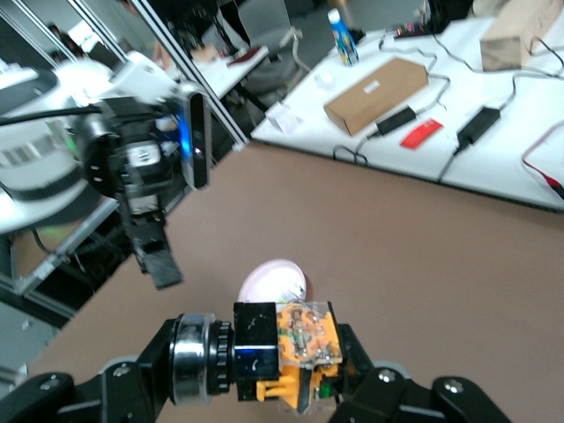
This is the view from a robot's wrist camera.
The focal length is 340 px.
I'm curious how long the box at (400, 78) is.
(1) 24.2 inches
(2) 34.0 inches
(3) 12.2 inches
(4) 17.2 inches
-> 3
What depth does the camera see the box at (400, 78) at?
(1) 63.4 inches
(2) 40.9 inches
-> 2
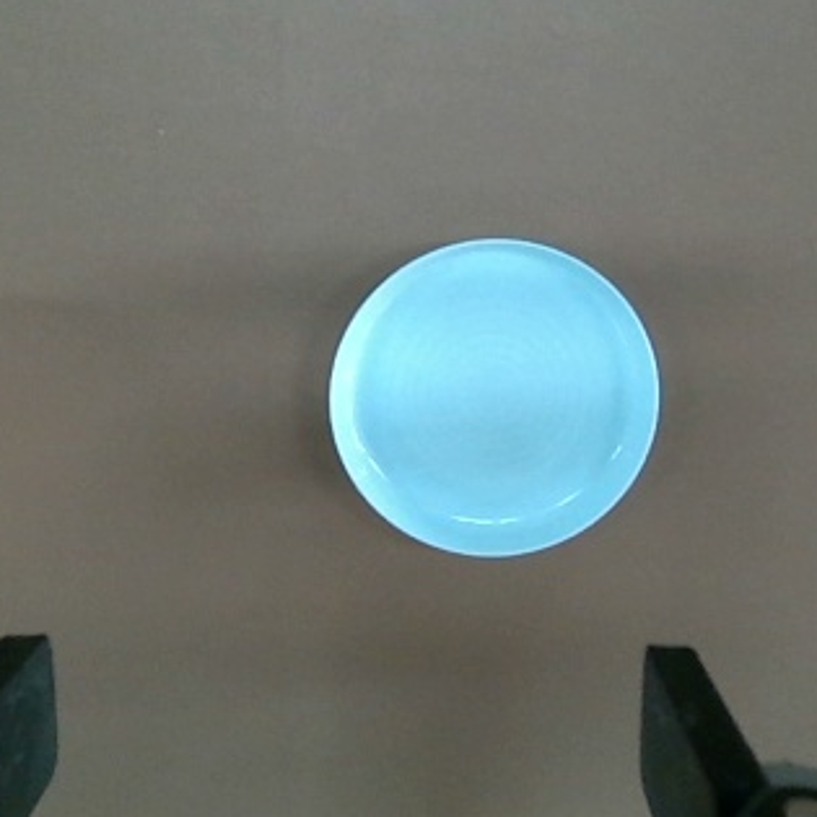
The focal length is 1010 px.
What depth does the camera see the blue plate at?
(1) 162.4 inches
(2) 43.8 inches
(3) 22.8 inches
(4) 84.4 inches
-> 3
